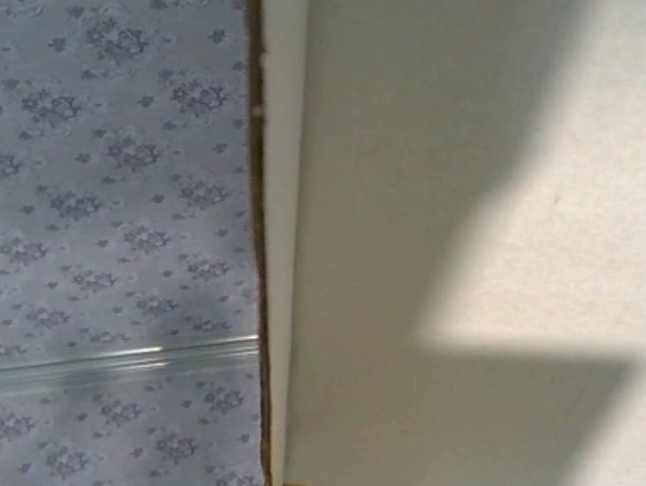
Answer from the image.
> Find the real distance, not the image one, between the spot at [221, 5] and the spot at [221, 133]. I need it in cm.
13 cm
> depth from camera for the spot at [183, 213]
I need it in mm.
683 mm
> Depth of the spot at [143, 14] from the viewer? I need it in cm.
52 cm
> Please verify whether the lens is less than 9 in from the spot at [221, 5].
Nope
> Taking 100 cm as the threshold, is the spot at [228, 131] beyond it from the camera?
Nope
